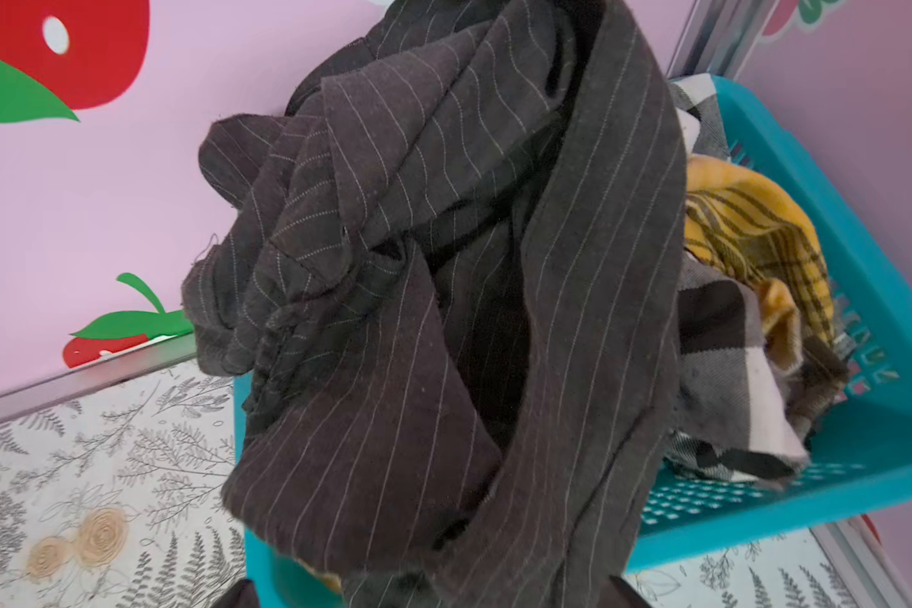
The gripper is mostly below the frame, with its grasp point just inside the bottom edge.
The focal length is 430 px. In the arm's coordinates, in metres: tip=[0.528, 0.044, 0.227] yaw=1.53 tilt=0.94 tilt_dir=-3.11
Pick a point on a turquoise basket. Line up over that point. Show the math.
Turquoise basket: at (899, 412)
Where the gripper would land: (438, 601)
Offset right in the picture ~ 0.235 m
Offset up in the picture ~ 0.079 m
Picture right, in the arm's axes = (cos(yaw), sin(yaw)) = (cos(1.53), sin(1.53)) = (0.041, 0.999)
Picture up, in the arm's axes = (-sin(yaw), cos(yaw)) = (-0.999, 0.041)
Move = offset right * picture right + offset up * picture up = 0.235 * (0.041, 0.999) + 0.079 * (-0.999, 0.041) = (-0.069, 0.238) m
Goal = tip + move = (0.528, 0.044) + (-0.069, 0.238) = (0.459, 0.282) m
Distance to move = sqrt((-0.069)**2 + 0.238**2) = 0.248 m
Lined up to begin with (within 0.02 m)? 0.248 >= 0.02, so no
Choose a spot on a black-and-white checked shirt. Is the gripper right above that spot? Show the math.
Black-and-white checked shirt: at (732, 365)
Where the gripper would land: (438, 601)
Offset right in the picture ~ 0.125 m
Offset up in the picture ~ 0.081 m
Picture right, in the arm's axes = (cos(yaw), sin(yaw)) = (cos(1.53), sin(1.53)) = (0.041, 0.999)
Picture up, in the arm's axes = (-sin(yaw), cos(yaw)) = (-0.999, 0.041)
Move = offset right * picture right + offset up * picture up = 0.125 * (0.041, 0.999) + 0.081 * (-0.999, 0.041) = (-0.076, 0.128) m
Goal = tip + move = (0.528, 0.044) + (-0.076, 0.128) = (0.452, 0.172) m
Distance to move = sqrt((-0.076)**2 + 0.128**2) = 0.149 m
Lined up (within 0.02 m)? 0.149 >= 0.02, so no
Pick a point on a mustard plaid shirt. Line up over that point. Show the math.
Mustard plaid shirt: at (754, 224)
Where the gripper would land: (438, 601)
Offset right in the picture ~ 0.173 m
Offset up in the picture ~ 0.169 m
Picture right, in the arm's axes = (cos(yaw), sin(yaw)) = (cos(1.53), sin(1.53)) = (0.041, 0.999)
Picture up, in the arm's axes = (-sin(yaw), cos(yaw)) = (-0.999, 0.041)
Move = offset right * picture right + offset up * picture up = 0.173 * (0.041, 0.999) + 0.169 * (-0.999, 0.041) = (-0.162, 0.180) m
Goal = tip + move = (0.528, 0.044) + (-0.162, 0.180) = (0.366, 0.224) m
Distance to move = sqrt((-0.162)**2 + 0.180**2) = 0.242 m
Lined up to begin with (within 0.02 m)? 0.242 >= 0.02, so no
